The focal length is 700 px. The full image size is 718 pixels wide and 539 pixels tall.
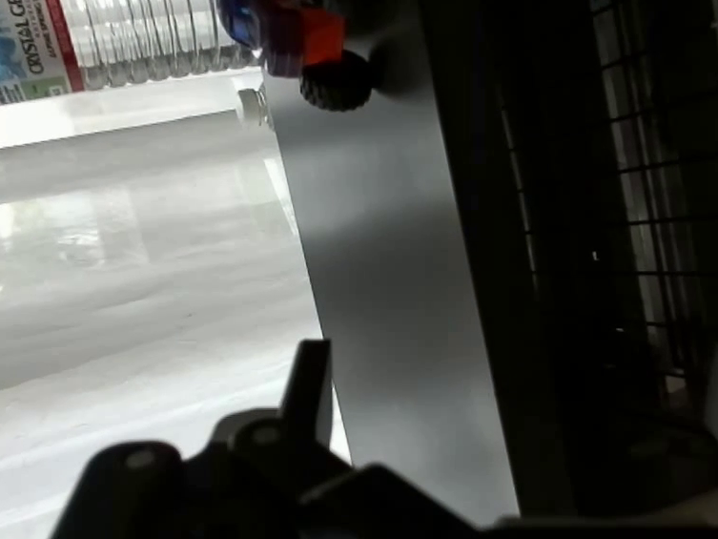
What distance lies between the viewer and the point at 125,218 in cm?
77.2

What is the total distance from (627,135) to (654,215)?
0.146 ft

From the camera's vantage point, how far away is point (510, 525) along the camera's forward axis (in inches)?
3.68

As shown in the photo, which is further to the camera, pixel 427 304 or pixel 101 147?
pixel 101 147

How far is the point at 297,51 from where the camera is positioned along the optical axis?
0.247 m

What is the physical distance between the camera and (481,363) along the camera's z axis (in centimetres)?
24.3

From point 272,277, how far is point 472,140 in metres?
0.587

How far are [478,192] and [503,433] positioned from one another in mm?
84

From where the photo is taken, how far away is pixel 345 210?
33.9cm

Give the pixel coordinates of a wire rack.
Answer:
(679, 159)

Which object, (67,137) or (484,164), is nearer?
(484,164)

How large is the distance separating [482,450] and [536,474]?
22mm

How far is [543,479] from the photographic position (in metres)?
0.245

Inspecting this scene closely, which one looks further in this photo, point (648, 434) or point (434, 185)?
point (648, 434)

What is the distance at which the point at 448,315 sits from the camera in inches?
10.18

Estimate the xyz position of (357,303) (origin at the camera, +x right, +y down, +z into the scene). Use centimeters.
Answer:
(-0.1, 1.7, 35.3)

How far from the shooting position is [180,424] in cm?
74.3

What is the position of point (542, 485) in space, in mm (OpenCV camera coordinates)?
(65, 77, 245)
